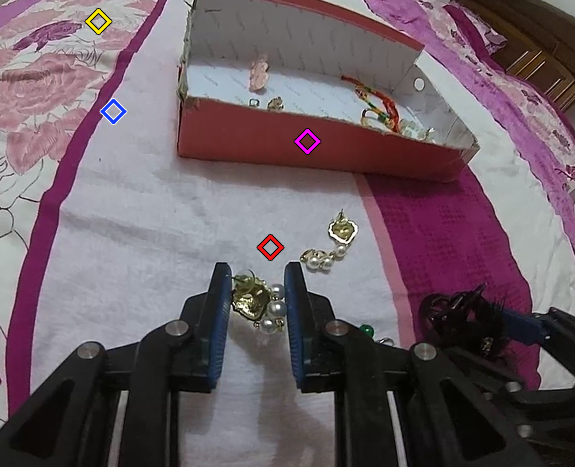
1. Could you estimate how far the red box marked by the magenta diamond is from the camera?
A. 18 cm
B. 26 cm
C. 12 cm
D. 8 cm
A
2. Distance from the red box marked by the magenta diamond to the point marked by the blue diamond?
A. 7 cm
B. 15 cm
B
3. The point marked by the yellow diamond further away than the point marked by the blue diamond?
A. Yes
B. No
A
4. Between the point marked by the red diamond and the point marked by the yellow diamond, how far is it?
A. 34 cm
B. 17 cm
A
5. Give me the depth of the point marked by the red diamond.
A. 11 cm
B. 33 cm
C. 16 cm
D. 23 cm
C
